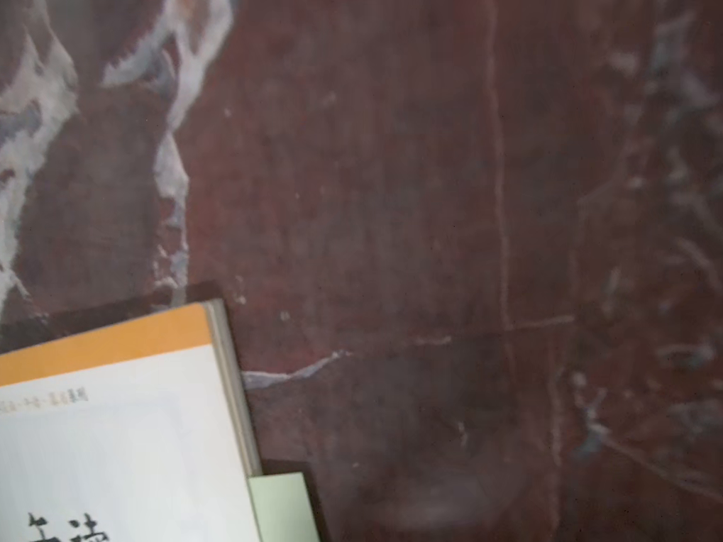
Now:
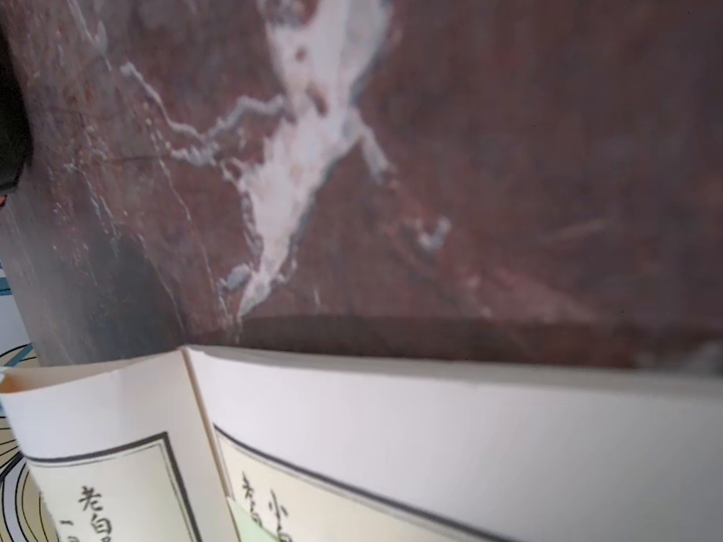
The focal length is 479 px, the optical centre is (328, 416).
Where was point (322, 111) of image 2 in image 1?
[1, 269]
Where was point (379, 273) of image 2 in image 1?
[32, 336]
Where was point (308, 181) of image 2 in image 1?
[0, 297]
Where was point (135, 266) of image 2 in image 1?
out of view
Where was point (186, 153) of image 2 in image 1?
out of view
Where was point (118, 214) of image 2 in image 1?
out of view
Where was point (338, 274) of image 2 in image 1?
[18, 338]
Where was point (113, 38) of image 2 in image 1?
out of view
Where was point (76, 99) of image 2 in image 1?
out of view
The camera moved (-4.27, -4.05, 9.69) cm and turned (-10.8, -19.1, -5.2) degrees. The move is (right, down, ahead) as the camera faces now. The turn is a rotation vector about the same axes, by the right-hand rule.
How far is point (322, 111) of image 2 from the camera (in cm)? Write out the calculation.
Same point in image 1: (1, 269)
Lens distortion: small, but non-square pixels can throw off triangulation
Depth ≈ 6.3 cm
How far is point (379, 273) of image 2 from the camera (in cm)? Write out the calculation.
Same point in image 1: (32, 336)
Lens distortion: small, but non-square pixels can throw off triangulation
Depth ≈ 6.5 cm
